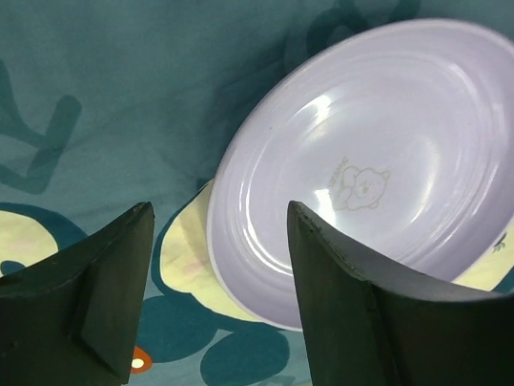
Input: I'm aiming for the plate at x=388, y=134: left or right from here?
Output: Right
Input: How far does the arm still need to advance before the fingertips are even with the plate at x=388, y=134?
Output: 6.8 cm
